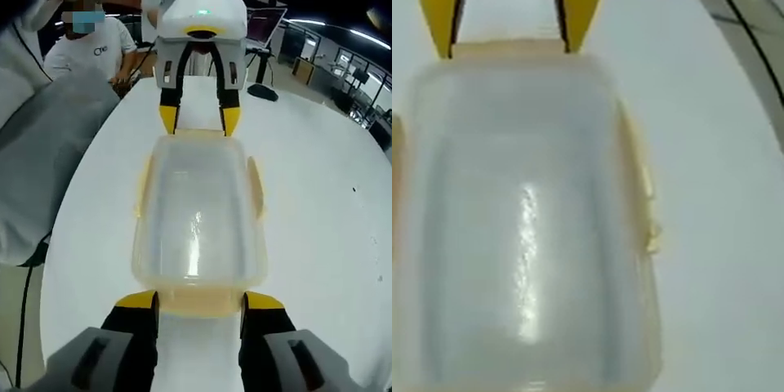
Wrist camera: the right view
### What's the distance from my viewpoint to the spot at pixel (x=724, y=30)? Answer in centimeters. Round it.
184

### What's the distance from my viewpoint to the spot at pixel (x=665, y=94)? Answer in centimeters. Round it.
29

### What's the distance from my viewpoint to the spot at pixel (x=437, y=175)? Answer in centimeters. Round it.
21

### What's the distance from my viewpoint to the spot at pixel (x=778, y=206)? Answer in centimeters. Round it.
25

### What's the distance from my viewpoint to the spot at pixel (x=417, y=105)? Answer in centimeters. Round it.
24

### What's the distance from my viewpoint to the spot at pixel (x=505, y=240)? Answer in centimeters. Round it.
20

